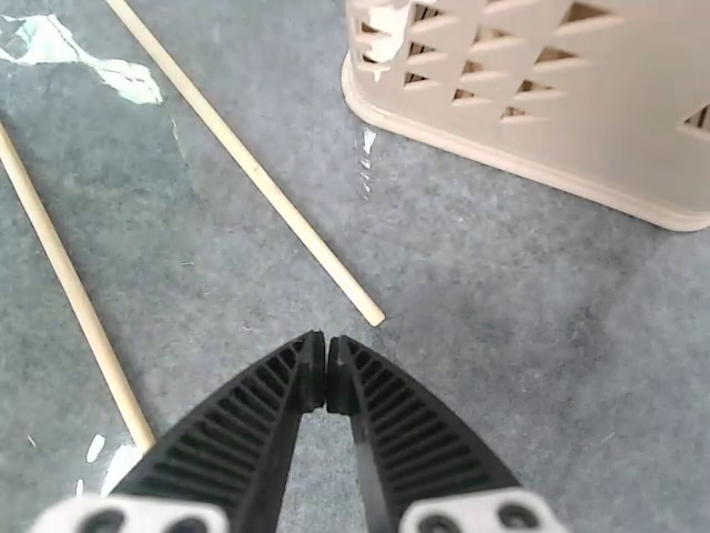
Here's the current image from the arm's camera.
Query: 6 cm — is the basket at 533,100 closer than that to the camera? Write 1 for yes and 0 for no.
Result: 0
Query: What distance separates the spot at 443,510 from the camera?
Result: From the lens, the spot at 443,510 is about 7.3 cm away.
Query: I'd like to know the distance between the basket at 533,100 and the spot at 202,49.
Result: The Euclidean distance from the basket at 533,100 to the spot at 202,49 measures 12.7 cm.
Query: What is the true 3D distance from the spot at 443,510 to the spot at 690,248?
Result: Measured point to point, the spot at 443,510 and the spot at 690,248 are 15.7 cm apart.
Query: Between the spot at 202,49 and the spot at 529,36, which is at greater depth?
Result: In this photo, of the spot at 202,49 and the spot at 529,36, the more distant one is the spot at 202,49.
